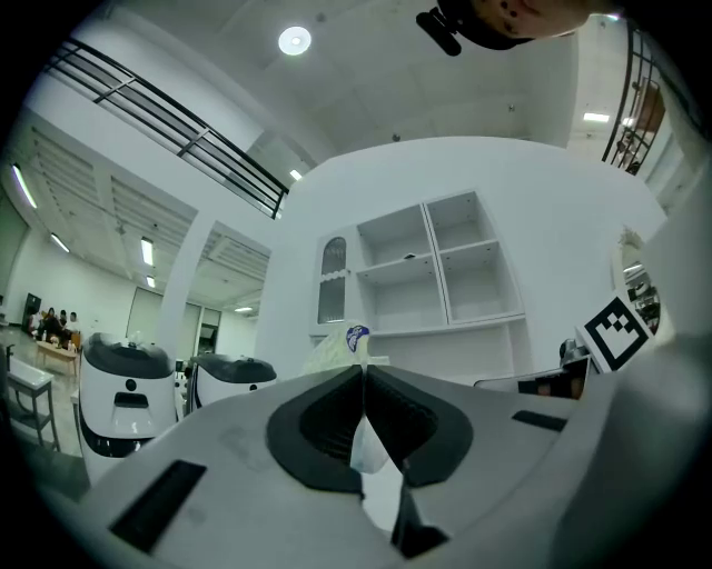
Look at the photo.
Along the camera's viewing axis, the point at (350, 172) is 1.7 m out.
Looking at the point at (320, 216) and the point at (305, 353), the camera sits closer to the point at (305, 353).
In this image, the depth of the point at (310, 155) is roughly 3.1 m.
